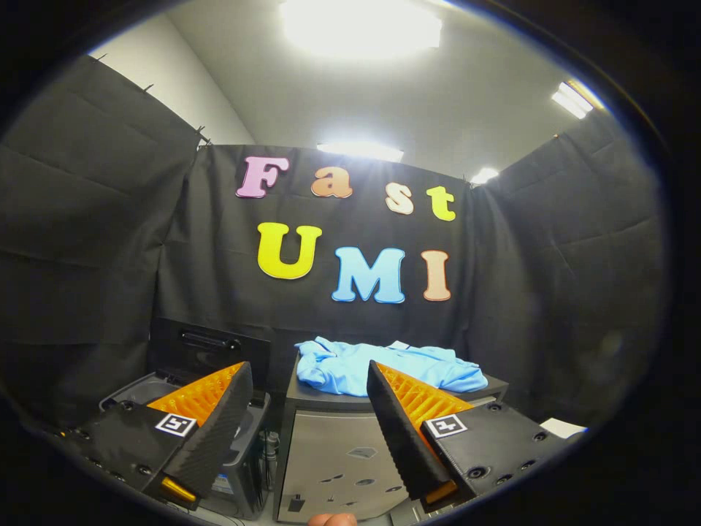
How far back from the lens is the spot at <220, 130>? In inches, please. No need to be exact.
I'd say 64 inches.
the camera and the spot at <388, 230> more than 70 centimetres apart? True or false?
True
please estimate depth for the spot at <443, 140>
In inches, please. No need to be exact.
I'd estimate 90 inches.
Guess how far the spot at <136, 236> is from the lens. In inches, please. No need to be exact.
Around 30 inches.
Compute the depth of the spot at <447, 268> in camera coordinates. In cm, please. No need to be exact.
Approximately 120 centimetres.
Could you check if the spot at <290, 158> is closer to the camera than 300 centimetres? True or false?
True
